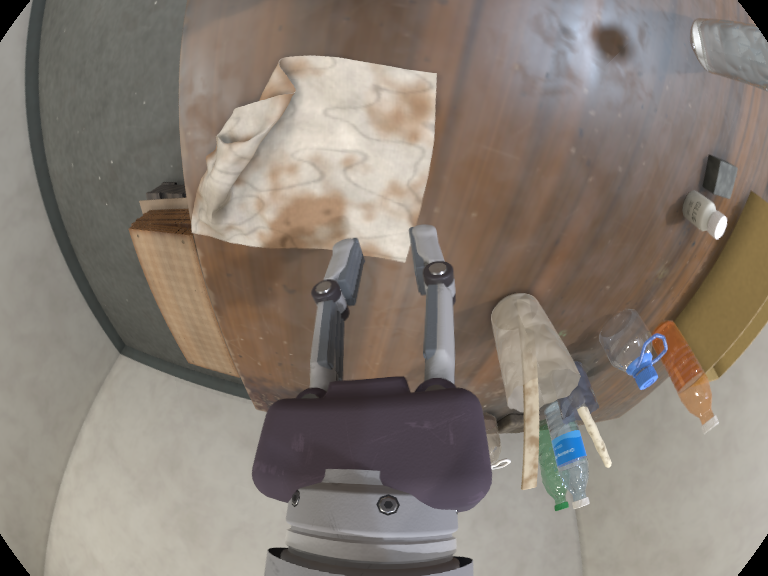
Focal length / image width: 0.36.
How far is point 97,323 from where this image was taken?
1.495 m

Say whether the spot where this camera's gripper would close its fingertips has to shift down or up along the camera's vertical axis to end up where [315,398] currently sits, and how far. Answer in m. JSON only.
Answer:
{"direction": "down", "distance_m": 0.040}

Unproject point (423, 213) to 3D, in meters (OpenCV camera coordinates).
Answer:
(0.031, -0.059, 0.211)

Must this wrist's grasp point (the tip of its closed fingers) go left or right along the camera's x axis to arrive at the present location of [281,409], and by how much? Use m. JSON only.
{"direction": "left", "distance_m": 0.026}

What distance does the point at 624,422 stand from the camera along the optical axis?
54.11 inches

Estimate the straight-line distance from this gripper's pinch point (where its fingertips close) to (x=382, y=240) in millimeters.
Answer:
102

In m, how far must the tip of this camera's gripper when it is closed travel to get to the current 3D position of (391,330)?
0.182

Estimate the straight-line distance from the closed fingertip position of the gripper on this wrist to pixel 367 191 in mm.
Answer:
95

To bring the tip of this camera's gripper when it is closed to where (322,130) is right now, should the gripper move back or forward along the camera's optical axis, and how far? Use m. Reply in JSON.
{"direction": "forward", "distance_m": 0.040}

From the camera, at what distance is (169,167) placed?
0.876 meters

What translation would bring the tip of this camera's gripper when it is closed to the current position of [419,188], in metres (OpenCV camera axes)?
(0.026, -0.062, 0.066)

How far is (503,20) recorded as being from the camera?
4.27 inches

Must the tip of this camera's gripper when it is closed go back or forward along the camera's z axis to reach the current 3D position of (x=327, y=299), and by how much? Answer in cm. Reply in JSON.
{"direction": "back", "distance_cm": 2.3}

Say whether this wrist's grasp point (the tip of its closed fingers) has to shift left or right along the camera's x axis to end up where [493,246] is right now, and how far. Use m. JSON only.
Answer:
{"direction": "right", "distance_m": 0.096}

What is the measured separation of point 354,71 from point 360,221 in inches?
4.60

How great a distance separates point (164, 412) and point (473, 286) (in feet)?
8.412

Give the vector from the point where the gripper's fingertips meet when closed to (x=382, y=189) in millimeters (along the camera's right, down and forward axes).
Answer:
(-2, -62, 70)

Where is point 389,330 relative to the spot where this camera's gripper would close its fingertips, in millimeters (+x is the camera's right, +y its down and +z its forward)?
(6, 59, 172)

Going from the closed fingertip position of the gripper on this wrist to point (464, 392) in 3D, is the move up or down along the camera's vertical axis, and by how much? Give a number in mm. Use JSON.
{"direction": "down", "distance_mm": 35}

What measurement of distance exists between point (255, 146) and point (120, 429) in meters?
2.746
